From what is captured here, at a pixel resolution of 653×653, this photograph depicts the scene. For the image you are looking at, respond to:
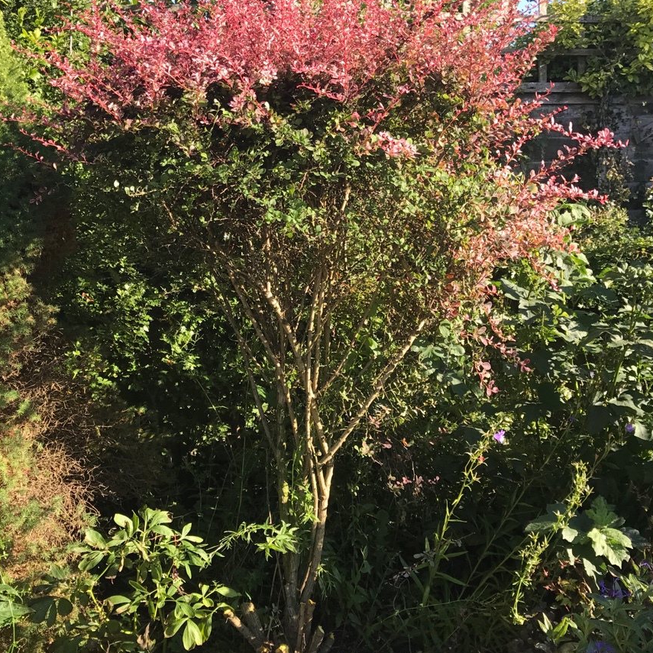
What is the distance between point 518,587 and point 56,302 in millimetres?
2264

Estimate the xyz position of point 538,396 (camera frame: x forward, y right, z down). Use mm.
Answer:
(2768, 780, 256)

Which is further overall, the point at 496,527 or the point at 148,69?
the point at 496,527

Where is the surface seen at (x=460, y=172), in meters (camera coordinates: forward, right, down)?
(2.43, 0.43, -0.49)

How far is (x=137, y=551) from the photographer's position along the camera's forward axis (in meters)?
2.65

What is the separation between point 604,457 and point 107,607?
6.43 ft

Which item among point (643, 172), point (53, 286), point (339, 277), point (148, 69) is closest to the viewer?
point (148, 69)

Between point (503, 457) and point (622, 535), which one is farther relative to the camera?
point (503, 457)

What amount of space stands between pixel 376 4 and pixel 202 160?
79cm

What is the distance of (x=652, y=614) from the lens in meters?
2.09

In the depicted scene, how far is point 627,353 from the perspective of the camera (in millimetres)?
2751

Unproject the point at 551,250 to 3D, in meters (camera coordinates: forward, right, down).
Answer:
(2.74, 0.81, -0.27)

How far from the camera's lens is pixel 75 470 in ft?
10.1

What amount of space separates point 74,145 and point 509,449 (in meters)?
1.91

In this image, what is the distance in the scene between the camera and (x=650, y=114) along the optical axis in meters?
8.39

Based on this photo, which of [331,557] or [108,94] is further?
[331,557]

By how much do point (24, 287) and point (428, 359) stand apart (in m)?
1.57

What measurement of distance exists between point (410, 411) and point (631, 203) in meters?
6.35

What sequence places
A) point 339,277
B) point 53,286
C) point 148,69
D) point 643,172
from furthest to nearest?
point 643,172
point 53,286
point 339,277
point 148,69

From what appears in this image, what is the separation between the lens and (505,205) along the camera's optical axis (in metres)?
2.30

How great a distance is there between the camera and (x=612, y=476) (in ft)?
9.52

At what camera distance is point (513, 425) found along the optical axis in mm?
2993

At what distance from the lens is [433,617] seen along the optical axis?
2776 mm
